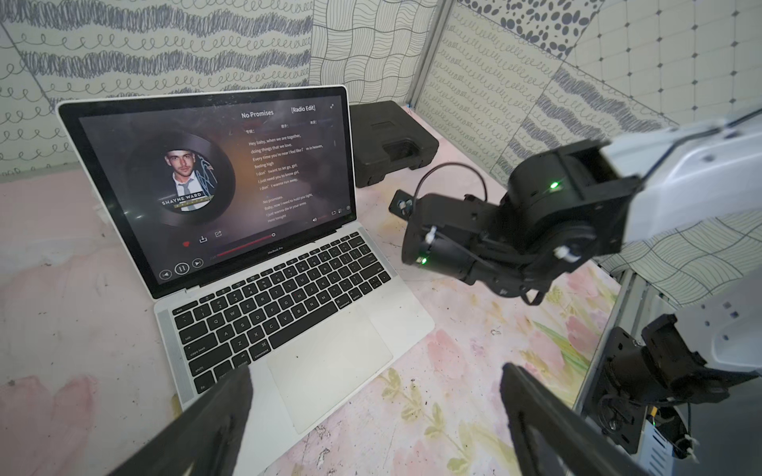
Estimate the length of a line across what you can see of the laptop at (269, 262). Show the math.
True size ~ 36.1 cm
Edge pixels: (198, 93), (333, 411)
Apparent size = sqrt((333 - 198)**2 + (411 - 93)**2) = 345 px
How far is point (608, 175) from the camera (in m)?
0.195
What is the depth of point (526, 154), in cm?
71.2
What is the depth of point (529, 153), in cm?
70.5
